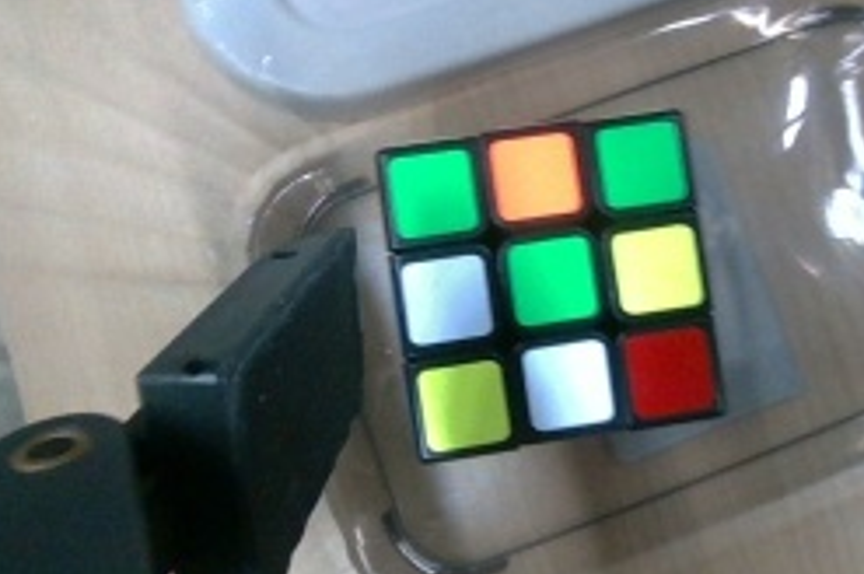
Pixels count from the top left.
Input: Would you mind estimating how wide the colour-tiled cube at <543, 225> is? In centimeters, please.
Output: 5.4 centimeters wide.
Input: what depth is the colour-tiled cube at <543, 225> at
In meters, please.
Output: The colour-tiled cube at <543, 225> sits about 0.136 meters away.
